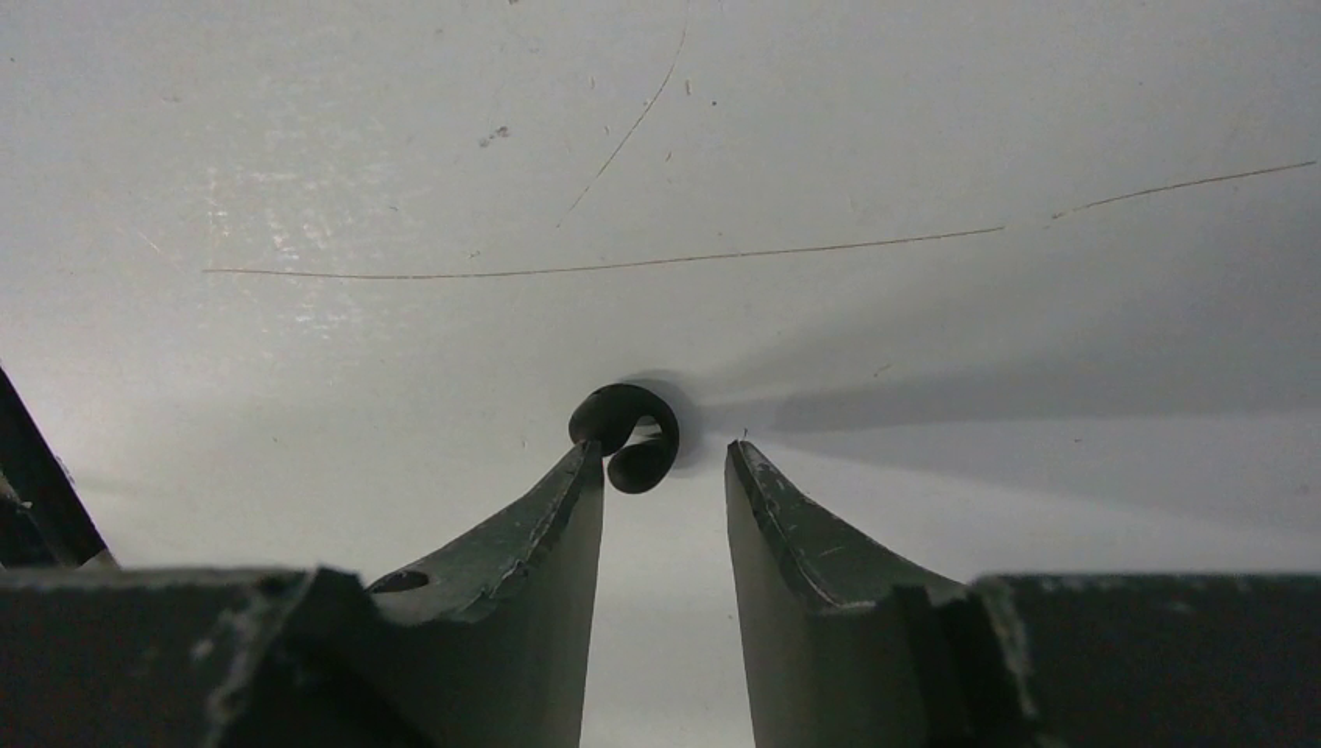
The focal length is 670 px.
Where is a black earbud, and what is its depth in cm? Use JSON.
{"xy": [620, 409], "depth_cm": 15.6}
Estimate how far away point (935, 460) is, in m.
0.150
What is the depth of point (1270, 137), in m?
0.110
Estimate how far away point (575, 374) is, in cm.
16.2
